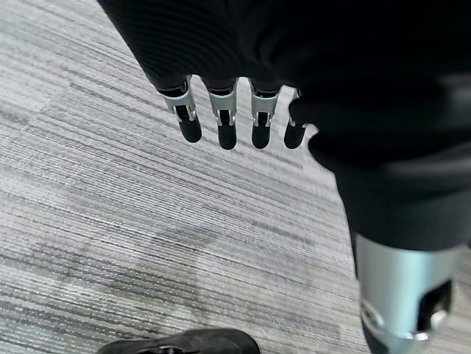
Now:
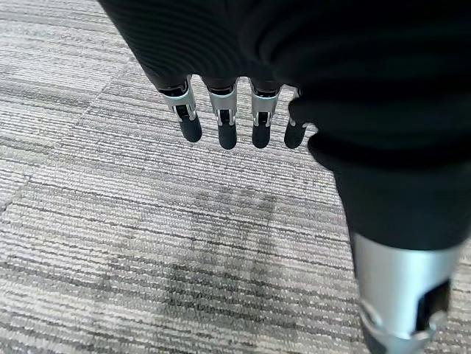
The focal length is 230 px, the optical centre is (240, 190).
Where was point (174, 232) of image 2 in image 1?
[78, 232]
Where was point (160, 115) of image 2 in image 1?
[86, 142]
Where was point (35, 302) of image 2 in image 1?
out of view
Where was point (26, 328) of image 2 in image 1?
out of view
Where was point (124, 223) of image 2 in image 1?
[43, 221]
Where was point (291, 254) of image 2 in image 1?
[155, 253]
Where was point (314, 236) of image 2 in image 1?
[174, 243]
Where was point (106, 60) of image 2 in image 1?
[48, 83]
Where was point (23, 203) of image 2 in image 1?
out of view
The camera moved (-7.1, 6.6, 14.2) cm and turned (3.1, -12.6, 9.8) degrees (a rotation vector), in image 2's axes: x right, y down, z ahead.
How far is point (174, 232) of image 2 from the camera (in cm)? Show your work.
Same point in image 1: (78, 232)
Lens distortion: small
Corrected for the turn = (78, 232) rotated by (-3.1, 12.6, -9.8) degrees = (152, 260)
Parallax in y = 260 − 232 = 28 px
Pixels from centre = 260 − 190 = 70 px
Depth = (focal length × move down − pixels from centre × move ahead) / parallax = (230 × 6.6 − 70 × 14.2) / 28 = (1518 − 994) / 28 = 524 / 28 = 18.7 cm
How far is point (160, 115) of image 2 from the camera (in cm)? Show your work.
Same point in image 1: (86, 142)
Lens distortion: small
Corrected for the turn = (86, 142) rotated by (-3.1, 12.6, -9.8) degrees = (147, 179)
Parallax in y = 179 − 115 = 64 px
Pixels from centre = 179 − 190 = -11 px
Depth = (focal length × move down − pixels from centre × move ahead) / parallax = (230 × 6.6 − (-11) × 14.2) / 64 = (1518 − (-156.2)) / 64 = 1674.2 / 64 = 26.2 cm
